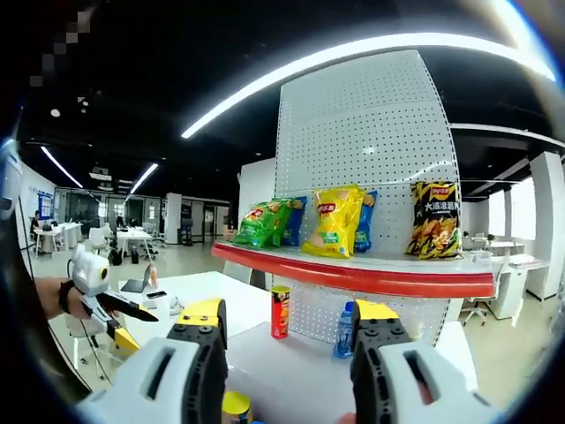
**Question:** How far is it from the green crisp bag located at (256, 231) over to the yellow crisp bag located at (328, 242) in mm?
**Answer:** 213

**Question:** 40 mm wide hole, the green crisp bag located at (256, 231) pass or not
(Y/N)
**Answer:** N

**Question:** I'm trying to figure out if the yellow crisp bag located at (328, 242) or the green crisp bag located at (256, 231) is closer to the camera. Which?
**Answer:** yellow crisp bag

